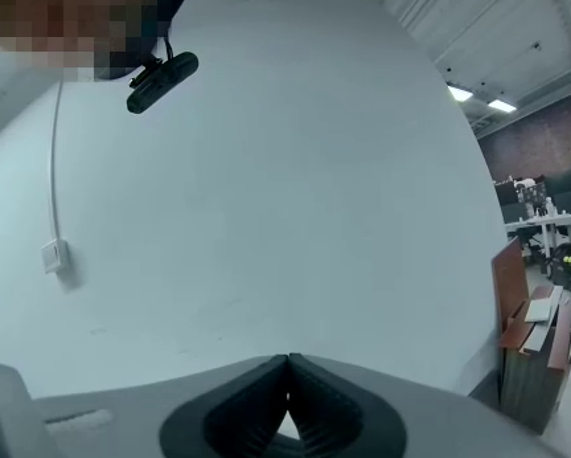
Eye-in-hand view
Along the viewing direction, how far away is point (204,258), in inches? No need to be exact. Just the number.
20

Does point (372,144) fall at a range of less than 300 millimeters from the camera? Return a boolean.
False

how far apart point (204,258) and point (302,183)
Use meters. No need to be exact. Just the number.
0.36

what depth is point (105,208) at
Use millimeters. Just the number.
488

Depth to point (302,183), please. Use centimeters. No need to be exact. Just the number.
60

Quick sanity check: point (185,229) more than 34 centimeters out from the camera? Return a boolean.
True

